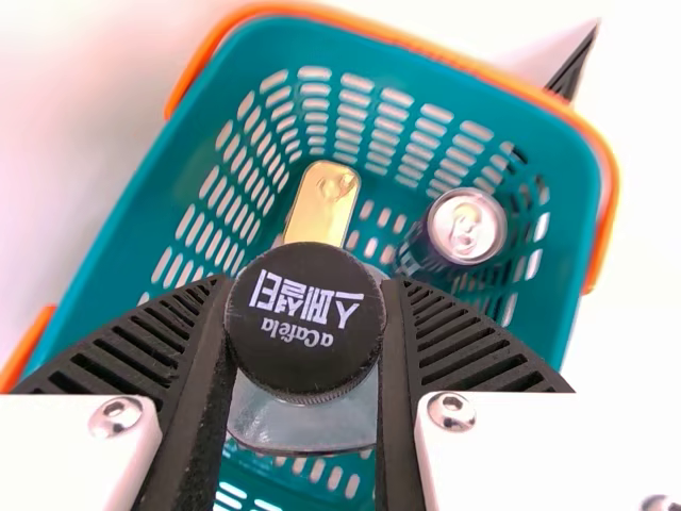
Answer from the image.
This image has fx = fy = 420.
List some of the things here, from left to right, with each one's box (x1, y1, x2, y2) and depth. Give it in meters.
1. teal plastic basket: [27, 14, 600, 511], 0.337 m
2. gold rectangular tin: [283, 161, 360, 247], 0.394 m
3. aluminum beverage can: [396, 187, 508, 276], 0.290 m

